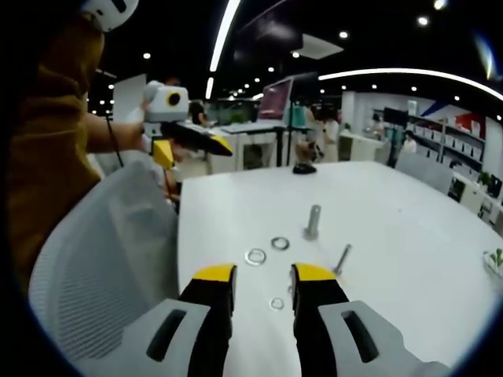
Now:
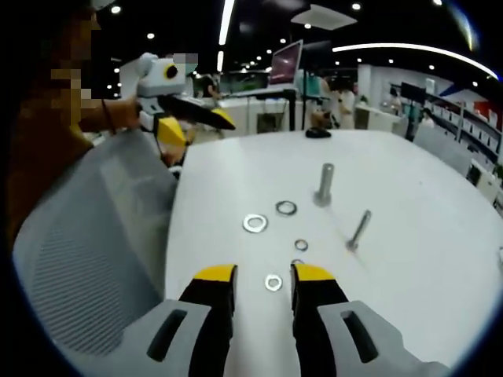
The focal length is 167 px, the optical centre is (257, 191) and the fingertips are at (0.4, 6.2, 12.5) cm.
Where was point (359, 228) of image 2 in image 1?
[342, 258]
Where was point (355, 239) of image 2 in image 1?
[339, 267]
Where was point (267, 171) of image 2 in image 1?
[260, 209]
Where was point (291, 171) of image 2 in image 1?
[281, 209]
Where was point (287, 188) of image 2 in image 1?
[279, 225]
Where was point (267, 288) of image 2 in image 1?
[268, 308]
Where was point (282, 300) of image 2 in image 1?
[281, 316]
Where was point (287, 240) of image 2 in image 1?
[282, 271]
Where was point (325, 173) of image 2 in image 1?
[313, 214]
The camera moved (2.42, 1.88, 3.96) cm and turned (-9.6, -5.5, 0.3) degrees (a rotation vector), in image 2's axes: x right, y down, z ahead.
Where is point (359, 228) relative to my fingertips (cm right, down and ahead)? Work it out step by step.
In image 1: (342, 258)
Lens distortion: too large to triangulate
Depth by eye ≈ 16.1 cm
Right of the camera ≈ 11.7 cm
Down from the camera ≈ 4.3 cm
Offset = (right, down, depth) − fingertips = (11.7, 4.3, 16.1) − (0.4, 6.2, 12.5) = (11.3, -1.9, 3.6) cm
Between the fingers? no
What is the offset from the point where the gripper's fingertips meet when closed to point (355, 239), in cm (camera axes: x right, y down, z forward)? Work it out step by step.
In image 1: (339, 267)
Lens distortion: too large to triangulate
Depth by eye ≈ 16.9 cm
Right of the camera ≈ 11.8 cm
Down from the camera ≈ 5.8 cm
Offset = (right, down, depth) − fingertips = (11.8, 5.8, 16.9) − (0.4, 6.2, 12.5) = (11.4, -0.4, 4.4) cm
Between the fingers? no
